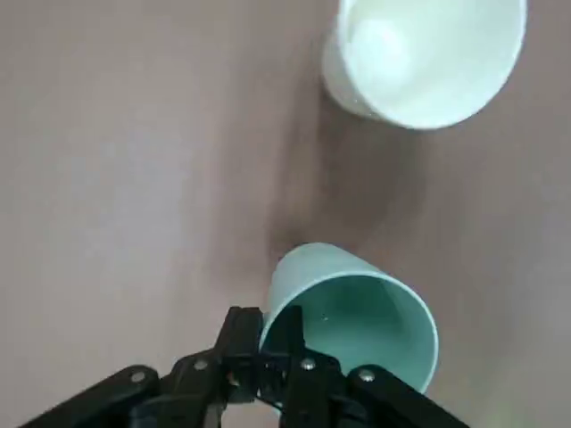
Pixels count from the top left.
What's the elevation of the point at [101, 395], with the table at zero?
14.4 centimetres
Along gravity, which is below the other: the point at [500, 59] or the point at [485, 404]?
the point at [485, 404]
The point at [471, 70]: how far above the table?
6.0 centimetres
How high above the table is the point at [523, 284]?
0.0 centimetres
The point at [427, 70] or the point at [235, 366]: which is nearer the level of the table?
the point at [427, 70]
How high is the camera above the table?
22.5 centimetres
